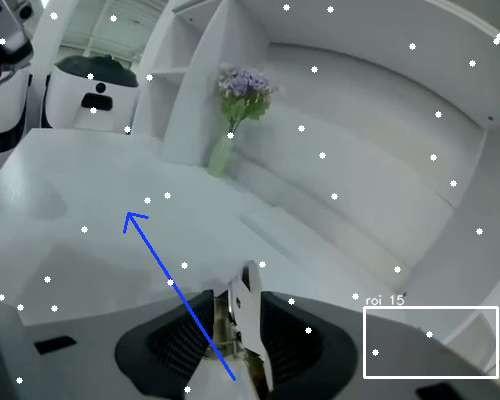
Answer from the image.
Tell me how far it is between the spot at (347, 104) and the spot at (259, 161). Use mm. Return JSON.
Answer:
{"answer_mm": 311}
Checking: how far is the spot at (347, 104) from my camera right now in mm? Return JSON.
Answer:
{"answer_mm": 390}
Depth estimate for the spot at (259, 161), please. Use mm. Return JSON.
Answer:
{"answer_mm": 533}
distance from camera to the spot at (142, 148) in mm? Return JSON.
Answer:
{"answer_mm": 452}
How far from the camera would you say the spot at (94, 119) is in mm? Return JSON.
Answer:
{"answer_mm": 620}
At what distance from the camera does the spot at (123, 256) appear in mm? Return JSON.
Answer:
{"answer_mm": 138}
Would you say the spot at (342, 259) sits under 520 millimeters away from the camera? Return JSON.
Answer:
{"answer": true}
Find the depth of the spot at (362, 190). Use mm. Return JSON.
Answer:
{"answer_mm": 392}
